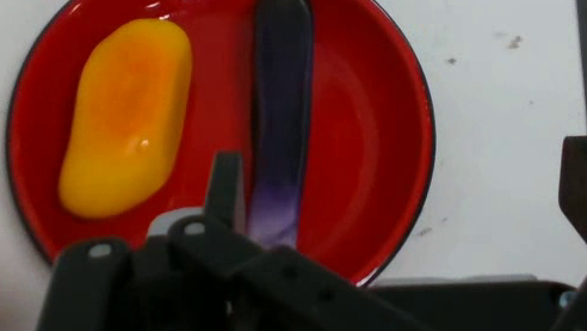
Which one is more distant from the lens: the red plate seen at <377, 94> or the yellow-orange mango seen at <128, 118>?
The red plate.
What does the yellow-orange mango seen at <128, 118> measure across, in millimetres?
61 millimetres.
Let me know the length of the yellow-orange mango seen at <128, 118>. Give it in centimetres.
11.8 centimetres.
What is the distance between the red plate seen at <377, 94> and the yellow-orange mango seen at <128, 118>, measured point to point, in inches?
6.3 inches.
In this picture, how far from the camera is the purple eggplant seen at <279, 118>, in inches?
16.4 inches.
